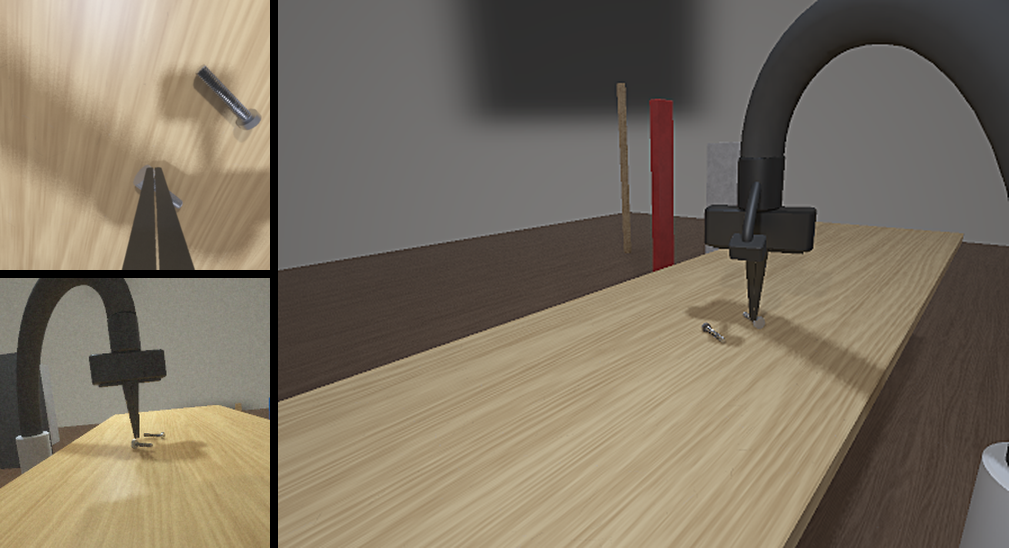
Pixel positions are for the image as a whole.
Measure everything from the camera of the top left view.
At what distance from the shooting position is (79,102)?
0.145 meters

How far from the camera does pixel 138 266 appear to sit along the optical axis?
0.072m

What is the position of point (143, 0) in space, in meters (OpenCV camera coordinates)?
(0.005, -0.079, 0.118)

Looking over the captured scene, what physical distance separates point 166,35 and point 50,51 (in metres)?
0.075

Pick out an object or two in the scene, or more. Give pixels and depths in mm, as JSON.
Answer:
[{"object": "bolt", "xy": [229, 99], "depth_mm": 126}]

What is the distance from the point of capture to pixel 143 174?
0.153 m

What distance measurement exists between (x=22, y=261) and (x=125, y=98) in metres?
0.209

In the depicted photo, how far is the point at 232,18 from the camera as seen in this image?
0.387ft

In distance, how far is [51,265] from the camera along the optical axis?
22.0 cm

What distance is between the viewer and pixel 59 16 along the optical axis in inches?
4.91

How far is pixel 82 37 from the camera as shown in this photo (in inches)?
5.05

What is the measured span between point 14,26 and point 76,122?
0.070 m

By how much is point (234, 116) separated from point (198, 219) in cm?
10.2

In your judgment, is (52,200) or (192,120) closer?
(192,120)

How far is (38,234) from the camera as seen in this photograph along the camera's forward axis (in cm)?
20.2

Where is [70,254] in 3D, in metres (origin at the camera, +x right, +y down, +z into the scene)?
(-0.066, 0.124, 0.212)
